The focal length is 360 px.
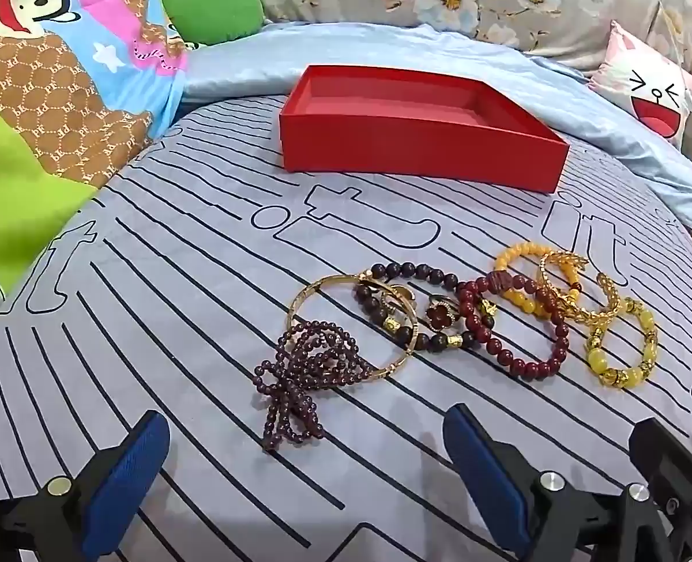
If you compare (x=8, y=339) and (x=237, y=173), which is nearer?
(x=8, y=339)

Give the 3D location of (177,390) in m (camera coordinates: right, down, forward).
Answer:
(-0.072, 0.047, 0.135)

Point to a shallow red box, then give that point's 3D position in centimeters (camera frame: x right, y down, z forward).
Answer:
(418, 155), at (5.7, -9.7, 26.0)

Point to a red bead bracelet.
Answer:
[516, 320]

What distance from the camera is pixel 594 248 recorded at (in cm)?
22.6

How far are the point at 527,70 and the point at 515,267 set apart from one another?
0.910 m

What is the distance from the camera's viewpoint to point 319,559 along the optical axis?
91 millimetres

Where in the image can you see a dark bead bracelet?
(418, 302)

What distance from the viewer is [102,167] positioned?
294 mm

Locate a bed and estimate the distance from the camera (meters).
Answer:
(187, 510), 0.098 meters

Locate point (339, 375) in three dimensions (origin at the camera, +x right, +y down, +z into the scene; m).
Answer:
(-0.002, 0.039, 0.142)

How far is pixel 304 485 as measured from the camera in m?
0.111

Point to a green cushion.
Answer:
(217, 12)

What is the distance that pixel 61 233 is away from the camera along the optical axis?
8.33 inches

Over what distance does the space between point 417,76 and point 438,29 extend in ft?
2.777

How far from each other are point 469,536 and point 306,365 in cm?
9.5

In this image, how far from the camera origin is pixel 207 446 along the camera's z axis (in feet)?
0.388

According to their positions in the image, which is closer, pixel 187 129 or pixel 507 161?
pixel 507 161

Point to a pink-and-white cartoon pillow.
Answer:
(649, 89)

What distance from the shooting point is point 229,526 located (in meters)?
0.097

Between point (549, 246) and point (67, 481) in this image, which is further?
point (549, 246)

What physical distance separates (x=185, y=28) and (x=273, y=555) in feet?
3.584

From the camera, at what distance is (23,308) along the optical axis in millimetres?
157
